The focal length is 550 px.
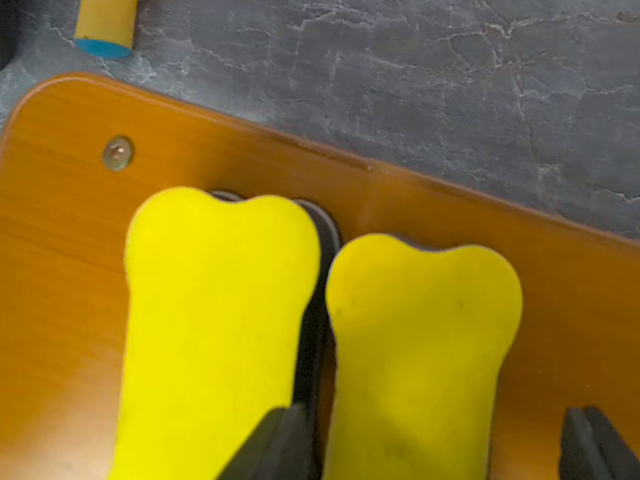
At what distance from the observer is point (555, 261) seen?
117 millimetres

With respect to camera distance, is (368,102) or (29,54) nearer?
(368,102)

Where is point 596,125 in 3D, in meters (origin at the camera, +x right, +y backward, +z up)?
(0.133, -0.240, 0.050)

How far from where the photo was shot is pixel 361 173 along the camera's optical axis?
0.127 m

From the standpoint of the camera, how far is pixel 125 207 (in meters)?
0.143

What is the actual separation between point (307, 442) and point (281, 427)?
1.5 centimetres

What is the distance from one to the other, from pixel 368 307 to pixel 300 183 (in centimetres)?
3.6

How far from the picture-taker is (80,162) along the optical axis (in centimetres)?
14.5

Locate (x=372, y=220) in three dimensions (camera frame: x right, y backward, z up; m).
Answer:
(0.013, -0.127, 0.005)

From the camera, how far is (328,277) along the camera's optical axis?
0.111 metres

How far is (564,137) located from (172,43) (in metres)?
0.206

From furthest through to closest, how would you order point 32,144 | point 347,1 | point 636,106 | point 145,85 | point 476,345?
1. point 145,85
2. point 347,1
3. point 636,106
4. point 32,144
5. point 476,345

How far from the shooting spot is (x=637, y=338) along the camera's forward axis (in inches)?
4.46

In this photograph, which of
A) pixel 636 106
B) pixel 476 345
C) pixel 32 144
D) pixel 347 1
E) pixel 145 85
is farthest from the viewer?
pixel 145 85

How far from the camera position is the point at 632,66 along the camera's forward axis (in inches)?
9.21

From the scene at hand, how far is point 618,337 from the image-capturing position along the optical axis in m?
0.114

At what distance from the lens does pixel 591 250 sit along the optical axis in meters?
0.114

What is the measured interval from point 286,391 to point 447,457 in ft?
0.106

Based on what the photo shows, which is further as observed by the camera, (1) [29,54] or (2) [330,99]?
(1) [29,54]

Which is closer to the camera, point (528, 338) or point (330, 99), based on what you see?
point (528, 338)

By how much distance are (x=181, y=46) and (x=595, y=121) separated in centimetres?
21.4

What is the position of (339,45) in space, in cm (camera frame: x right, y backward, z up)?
(1.0, -27.1, 9.3)

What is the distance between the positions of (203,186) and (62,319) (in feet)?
0.145
